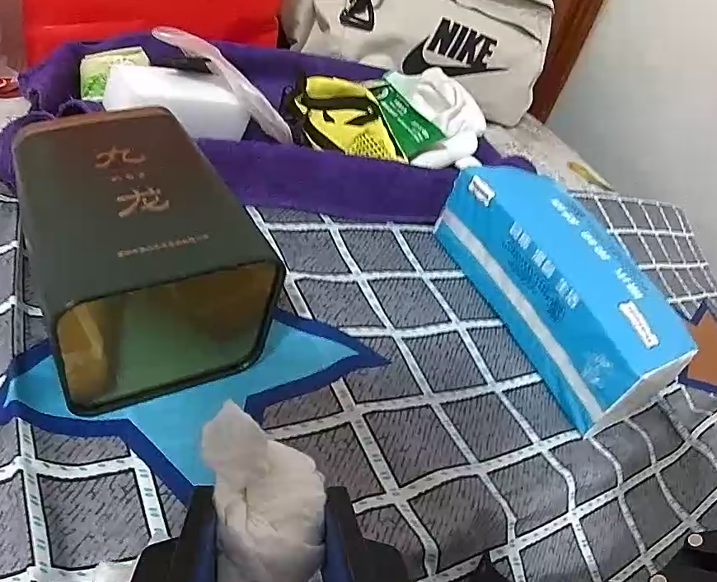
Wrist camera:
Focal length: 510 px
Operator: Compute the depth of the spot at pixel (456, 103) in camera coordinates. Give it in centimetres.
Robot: Estimated at 37.5 cm.
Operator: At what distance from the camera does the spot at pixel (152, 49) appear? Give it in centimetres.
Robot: I'd say 37.1 cm.
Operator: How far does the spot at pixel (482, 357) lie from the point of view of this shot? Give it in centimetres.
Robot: 25.9 cm.
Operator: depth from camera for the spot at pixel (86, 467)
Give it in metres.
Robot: Its depth is about 0.150 m.
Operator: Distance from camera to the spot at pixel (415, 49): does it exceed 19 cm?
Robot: yes
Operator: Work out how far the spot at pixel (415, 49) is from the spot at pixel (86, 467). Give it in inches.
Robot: It comes to 18.4 in.
